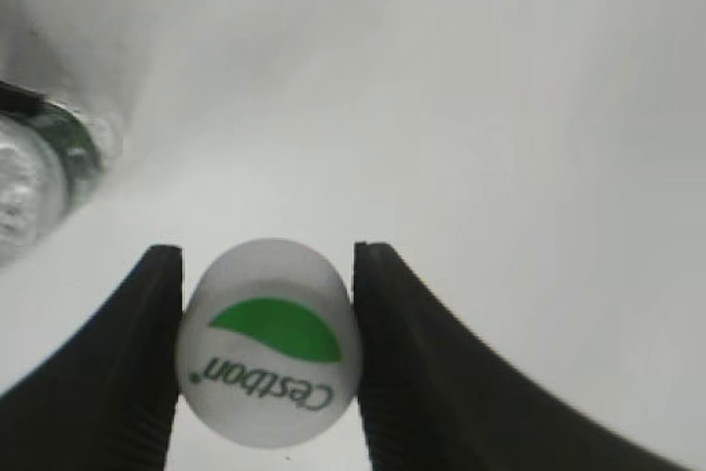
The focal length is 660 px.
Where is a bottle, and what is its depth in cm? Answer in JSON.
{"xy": [269, 339], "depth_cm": 10.0}
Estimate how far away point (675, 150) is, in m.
0.332
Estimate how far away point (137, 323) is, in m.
0.089
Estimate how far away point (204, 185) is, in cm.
33.3
